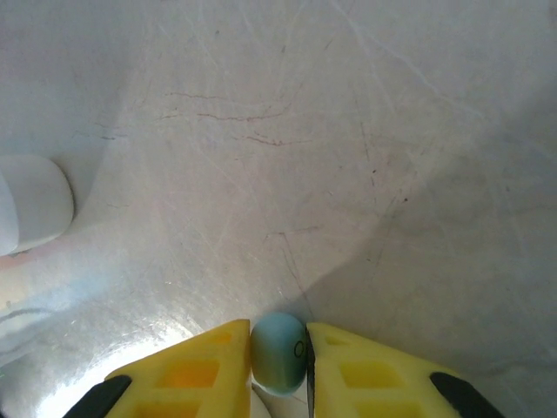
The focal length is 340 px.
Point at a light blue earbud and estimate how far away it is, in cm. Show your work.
Pixel: (278, 352)
Opposite edges: (279, 312), (279, 395)
Apparent size = 395 − 312 = 83 px
True size ≈ 2.0 cm
Depth = focal length × true size ÷ apparent size = 340 × 2.0 ÷ 83 = 8.2 cm
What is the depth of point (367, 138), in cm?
7.3
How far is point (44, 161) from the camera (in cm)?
14.8
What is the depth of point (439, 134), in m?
0.07
